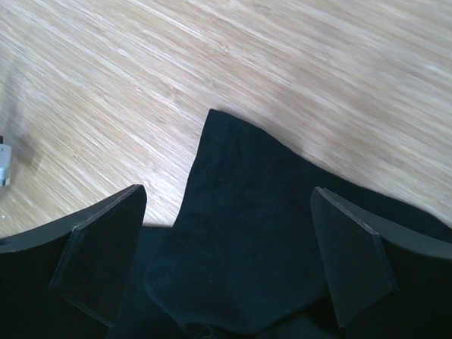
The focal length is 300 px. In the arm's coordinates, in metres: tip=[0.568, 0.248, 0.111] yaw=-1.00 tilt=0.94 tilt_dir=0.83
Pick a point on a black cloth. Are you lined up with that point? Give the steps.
Black cloth: at (234, 271)
Where the gripper would land if lowered straight down: (263, 182)
Offset right in the image ≈ -0.018 m
Offset up in the image ≈ -0.066 m
Image right, in the arm's axes = (cos(yaw), sin(yaw)) = (cos(-1.00), sin(-1.00)) = (0.540, -0.841)
Image up, in the arm's axes = (-sin(yaw), cos(yaw)) = (0.841, 0.540)
Move = offset right · image right + offset up · image up = -0.018 · (0.540, -0.841) + (-0.066) · (0.841, 0.540) = (-0.065, -0.021) m
Target = tip + move = (0.568, 0.248) + (-0.065, -0.021) = (0.503, 0.227) m
Distance to move = √((-0.065)² + (-0.021)²) = 0.068 m
Lined up (within 0.02 m)? 0.068 ≥ 0.02, so no
